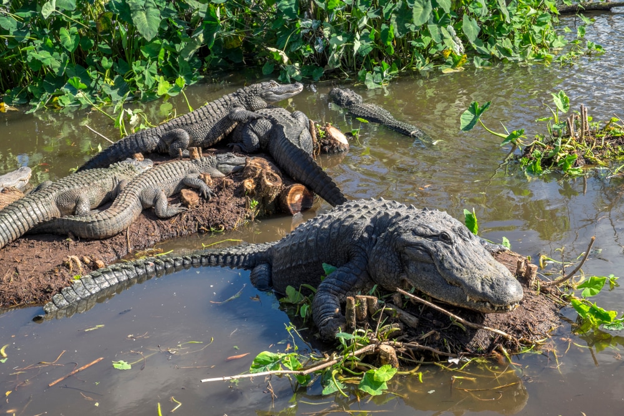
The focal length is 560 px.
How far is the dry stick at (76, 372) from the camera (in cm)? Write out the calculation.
Edges: (48, 385), (103, 357)
True size ≈ 42.9 cm
Size in the image = sqrt((103 - 48)^2 + (385 - 357)^2) = 62 px
Distance from the camera = focal length * true size / size in the image = 560 * 42.9 / 62 = 387.5 cm
